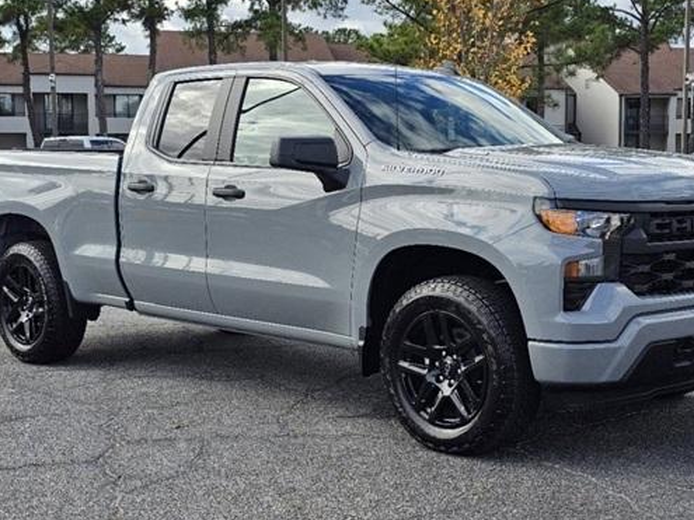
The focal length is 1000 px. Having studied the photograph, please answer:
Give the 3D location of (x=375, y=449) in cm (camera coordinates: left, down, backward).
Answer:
(-13, 89, -469)

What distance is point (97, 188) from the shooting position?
6.15 metres

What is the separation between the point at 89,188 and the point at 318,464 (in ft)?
8.69

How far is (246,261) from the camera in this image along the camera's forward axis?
5.31 m

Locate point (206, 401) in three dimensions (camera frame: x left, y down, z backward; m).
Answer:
(0.79, 0.80, -5.64)

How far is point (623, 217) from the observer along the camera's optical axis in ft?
13.4

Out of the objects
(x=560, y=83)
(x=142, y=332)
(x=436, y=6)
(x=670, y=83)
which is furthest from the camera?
(x=670, y=83)

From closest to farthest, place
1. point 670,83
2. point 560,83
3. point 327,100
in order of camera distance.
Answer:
point 327,100, point 560,83, point 670,83

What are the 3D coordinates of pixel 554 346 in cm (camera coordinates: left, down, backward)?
(-86, 36, -412)

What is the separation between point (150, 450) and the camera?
15.4ft

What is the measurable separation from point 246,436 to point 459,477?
1.17 m

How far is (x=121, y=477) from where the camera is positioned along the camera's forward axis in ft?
14.2

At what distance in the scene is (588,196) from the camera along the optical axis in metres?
4.10

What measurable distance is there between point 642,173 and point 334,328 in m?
1.68

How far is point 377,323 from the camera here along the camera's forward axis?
4956 millimetres

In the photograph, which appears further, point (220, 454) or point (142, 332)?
point (142, 332)

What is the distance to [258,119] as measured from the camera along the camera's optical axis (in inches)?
216

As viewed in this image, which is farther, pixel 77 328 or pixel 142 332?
pixel 142 332

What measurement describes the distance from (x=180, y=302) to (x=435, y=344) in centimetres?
178

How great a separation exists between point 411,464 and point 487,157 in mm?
1449

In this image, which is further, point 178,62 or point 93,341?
point 178,62

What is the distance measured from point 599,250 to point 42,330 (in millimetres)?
3893

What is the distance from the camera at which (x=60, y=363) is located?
6.68m
